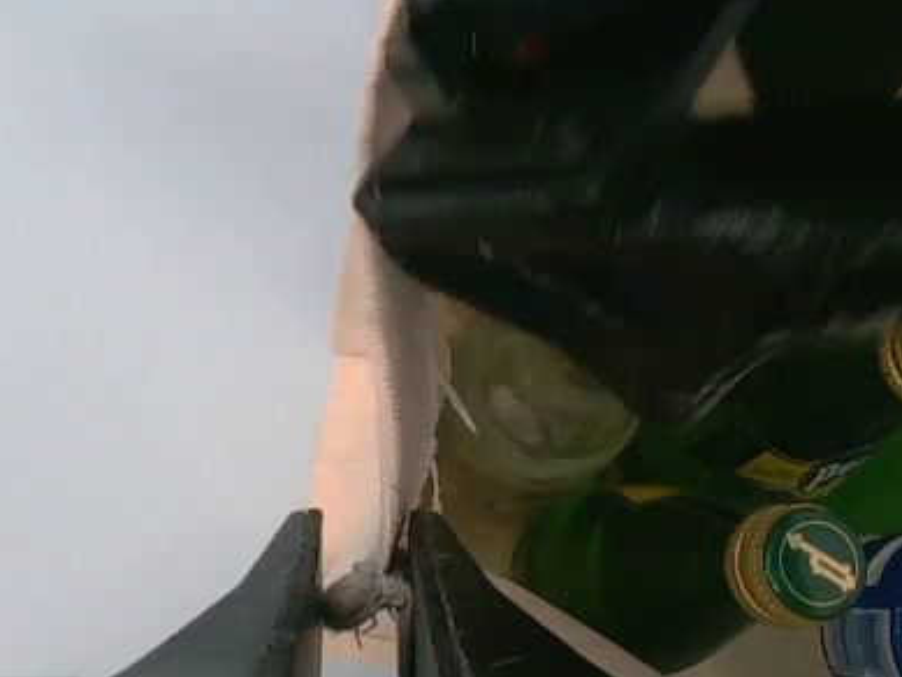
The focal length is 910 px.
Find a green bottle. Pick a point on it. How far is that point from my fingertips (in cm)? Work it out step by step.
Where the fingertips would meet: pixel (367, 529), depth ≈ 14.9 cm
Green bottle: pixel (671, 571), depth ≈ 23.7 cm
Ahead = object depth - fingertip depth = 23.7 - 14.9 = 8.8 cm
Right of the fingertips ≈ 7.9 cm
Down from the fingertips ≈ 2.1 cm
Total distance = √(ahead² + right² + down²) = √(8.8² + 7.9² + 2.1²) = 12.0 cm
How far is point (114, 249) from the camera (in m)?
0.393
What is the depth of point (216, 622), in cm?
9.7
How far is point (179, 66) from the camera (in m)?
0.412
